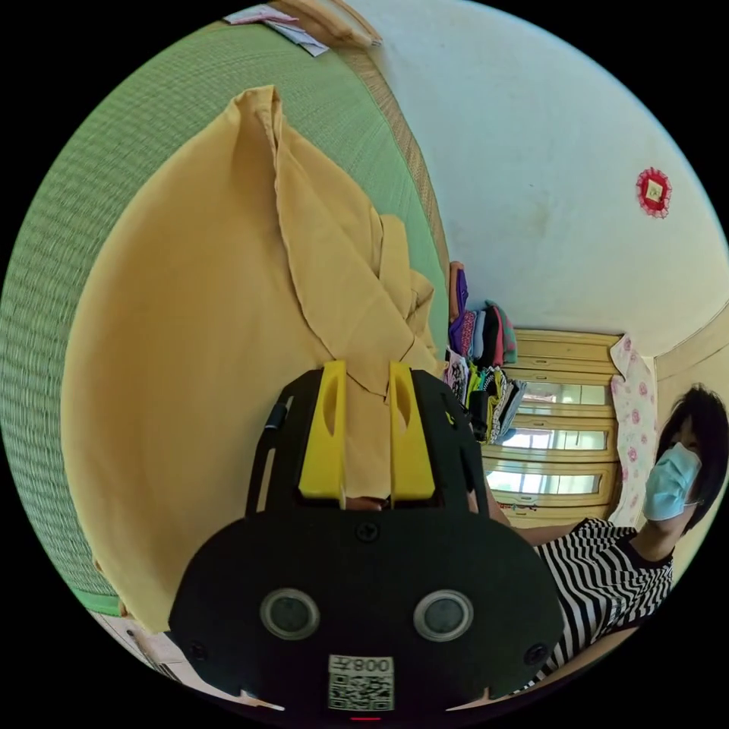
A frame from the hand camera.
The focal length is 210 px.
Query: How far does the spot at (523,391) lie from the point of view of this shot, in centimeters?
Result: 152.5 cm
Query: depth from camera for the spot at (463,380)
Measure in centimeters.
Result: 107.7 cm
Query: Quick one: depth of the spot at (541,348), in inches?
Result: 70.1 in
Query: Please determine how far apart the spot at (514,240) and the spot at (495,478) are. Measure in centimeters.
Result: 207.4 cm
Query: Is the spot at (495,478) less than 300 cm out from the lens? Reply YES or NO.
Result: YES
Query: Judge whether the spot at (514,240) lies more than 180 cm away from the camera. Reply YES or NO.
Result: NO
